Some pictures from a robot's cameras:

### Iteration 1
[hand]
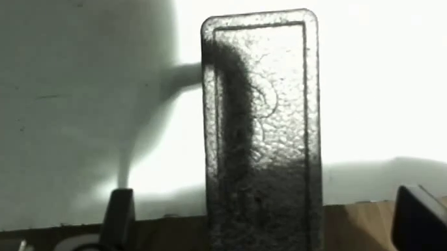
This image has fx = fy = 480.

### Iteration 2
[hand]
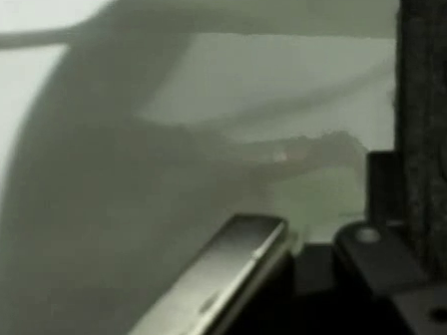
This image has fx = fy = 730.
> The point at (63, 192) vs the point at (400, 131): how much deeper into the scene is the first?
10.3 cm
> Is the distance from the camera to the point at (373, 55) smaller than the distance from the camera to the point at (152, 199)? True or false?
false
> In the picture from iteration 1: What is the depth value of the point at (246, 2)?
23.3 cm
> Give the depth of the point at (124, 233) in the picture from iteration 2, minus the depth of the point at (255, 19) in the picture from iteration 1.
4.4 cm
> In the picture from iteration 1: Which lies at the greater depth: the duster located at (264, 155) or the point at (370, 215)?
the point at (370, 215)
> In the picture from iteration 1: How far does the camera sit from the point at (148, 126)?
24.2 cm
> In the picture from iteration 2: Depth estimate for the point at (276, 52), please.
30.3 cm
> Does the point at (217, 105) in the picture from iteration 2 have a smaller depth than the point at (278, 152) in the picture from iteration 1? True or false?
false
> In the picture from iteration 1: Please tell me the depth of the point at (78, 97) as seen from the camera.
24.9 cm
